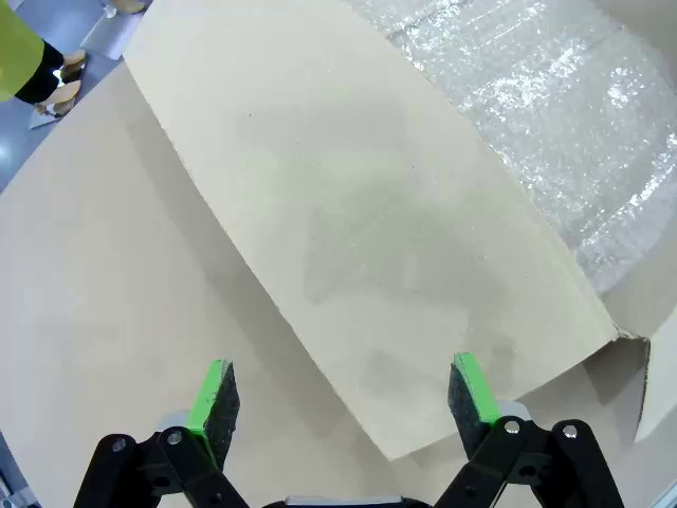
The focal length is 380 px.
- What's the camera's distance to point (668, 279)? Give it in centimetres. A rough figure will do.
= 13
- What's the camera's distance to point (462, 401)? Give it in centimetres. A rough figure will do.
= 12
- What's the camera's distance to point (591, 21)? Give it in centimetres. A rough figure will do.
= 23
- What's the camera's distance to point (256, 75)? Give it in centimetres. A rough figure will do.
= 18
- What's the camera's distance to point (92, 342)? Give it in centimetres. A rough figure will do.
= 26
